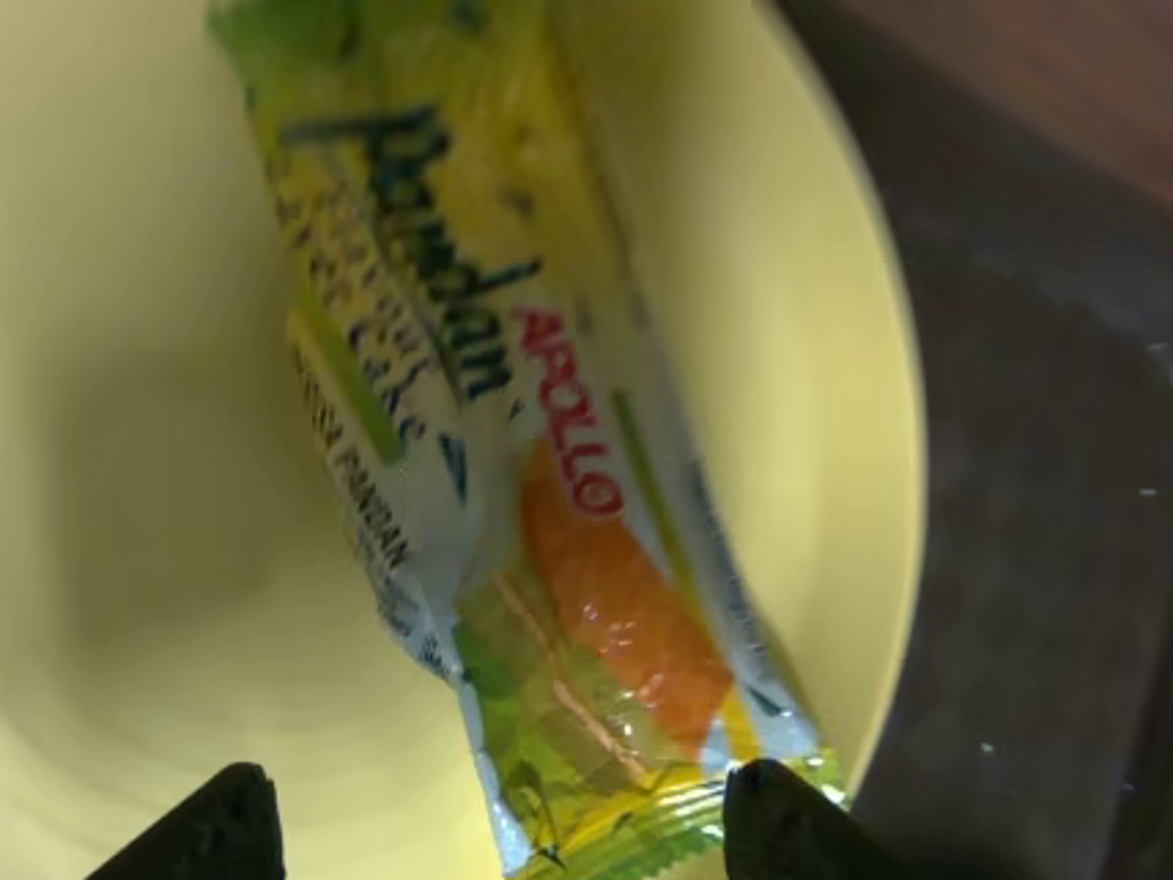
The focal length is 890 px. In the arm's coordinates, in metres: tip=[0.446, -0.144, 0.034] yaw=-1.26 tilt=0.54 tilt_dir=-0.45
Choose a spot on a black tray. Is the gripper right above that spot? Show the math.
Black tray: pixel (1119, 429)
Where the gripper would land: (382, 701)
Error right in the image: about 0.158 m
Error up in the image: about 0.043 m
Image right, in the arm's axes = (cos(yaw), sin(yaw)) = (cos(-1.26), sin(-1.26)) = (0.306, -0.952)
Image up, in the arm's axes = (-sin(yaw), cos(yaw)) = (0.952, 0.306)
Move = error right * image right + error up * image up = 0.158 * (0.306, -0.952) + 0.043 * (0.952, 0.306) = (0.089, -0.137) m
Target = tip + move = (0.446, -0.144) + (0.089, -0.137) = (0.535, -0.281) m
Length of the move = sqrt(0.089^2 + (-0.137)^2) = 0.163 m
Lined up (within 0.02 m)? 0.163 >= 0.02, so no
